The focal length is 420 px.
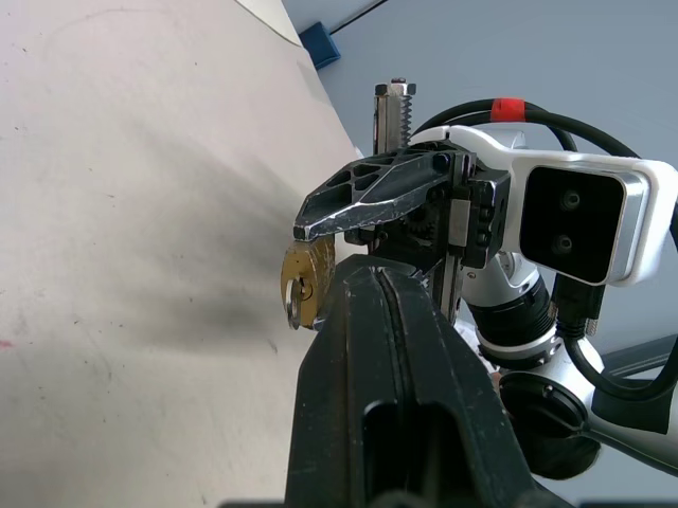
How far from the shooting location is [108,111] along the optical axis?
173 millimetres

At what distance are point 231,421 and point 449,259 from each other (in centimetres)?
11.0

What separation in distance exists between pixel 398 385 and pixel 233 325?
0.145 m

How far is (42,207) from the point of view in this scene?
0.418ft

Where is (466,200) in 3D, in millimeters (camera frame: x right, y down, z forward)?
(45, -20, 151)

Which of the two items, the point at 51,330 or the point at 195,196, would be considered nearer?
the point at 51,330

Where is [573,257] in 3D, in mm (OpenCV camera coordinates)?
(86, 0, 153)

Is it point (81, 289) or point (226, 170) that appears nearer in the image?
point (81, 289)

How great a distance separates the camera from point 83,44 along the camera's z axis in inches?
6.93

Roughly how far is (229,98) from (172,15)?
6.1 centimetres

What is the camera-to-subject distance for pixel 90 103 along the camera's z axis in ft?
0.543

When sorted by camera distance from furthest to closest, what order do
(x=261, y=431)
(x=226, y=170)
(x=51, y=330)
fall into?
(x=226, y=170)
(x=261, y=431)
(x=51, y=330)

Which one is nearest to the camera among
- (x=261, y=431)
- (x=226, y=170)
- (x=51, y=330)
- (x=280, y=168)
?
(x=51, y=330)

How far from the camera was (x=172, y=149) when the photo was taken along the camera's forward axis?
0.204m

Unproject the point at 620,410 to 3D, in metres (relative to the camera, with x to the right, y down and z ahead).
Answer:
(0.202, 0.111, 0.300)

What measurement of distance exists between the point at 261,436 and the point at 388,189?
12.4 centimetres

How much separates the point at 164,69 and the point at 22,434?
0.650 ft

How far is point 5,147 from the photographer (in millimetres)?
125

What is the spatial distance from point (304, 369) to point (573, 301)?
157mm

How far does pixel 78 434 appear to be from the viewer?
11.1 cm

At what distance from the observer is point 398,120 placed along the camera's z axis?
16.0 centimetres

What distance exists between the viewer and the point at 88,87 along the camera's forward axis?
168 millimetres

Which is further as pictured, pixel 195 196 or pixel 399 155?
pixel 195 196
